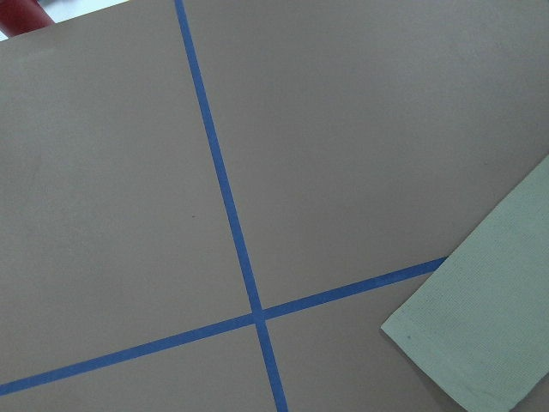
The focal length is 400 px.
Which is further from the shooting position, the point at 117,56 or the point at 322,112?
the point at 117,56

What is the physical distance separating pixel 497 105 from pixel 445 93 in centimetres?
5.2

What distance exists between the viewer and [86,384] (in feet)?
1.24

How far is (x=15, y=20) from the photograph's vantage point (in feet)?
1.70

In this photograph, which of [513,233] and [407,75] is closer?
[513,233]

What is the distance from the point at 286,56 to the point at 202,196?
0.602 feet

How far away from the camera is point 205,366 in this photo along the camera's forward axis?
37.3cm

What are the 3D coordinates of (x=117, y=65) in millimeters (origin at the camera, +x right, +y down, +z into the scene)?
(-182, -166, 464)

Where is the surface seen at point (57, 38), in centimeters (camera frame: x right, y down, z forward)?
(-26.4, -20.6, 48.1)

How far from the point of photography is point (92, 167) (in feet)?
1.42

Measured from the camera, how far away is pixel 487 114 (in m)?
0.41

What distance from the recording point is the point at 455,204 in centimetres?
39.0

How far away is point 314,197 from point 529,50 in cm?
28.1

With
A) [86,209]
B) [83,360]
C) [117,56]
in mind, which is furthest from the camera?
[117,56]

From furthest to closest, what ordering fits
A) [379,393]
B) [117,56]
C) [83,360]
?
[117,56]
[83,360]
[379,393]

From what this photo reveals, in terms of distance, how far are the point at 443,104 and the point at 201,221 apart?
11.01 inches

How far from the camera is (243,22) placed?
46.3 cm

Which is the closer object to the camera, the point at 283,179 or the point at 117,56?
the point at 283,179

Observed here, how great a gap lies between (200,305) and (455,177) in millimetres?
281

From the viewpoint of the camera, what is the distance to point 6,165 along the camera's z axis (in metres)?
0.44

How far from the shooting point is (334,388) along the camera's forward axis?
360mm

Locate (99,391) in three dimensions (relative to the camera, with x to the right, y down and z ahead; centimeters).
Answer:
(-16.6, 17.3, 37.6)

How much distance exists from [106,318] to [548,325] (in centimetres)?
41.2
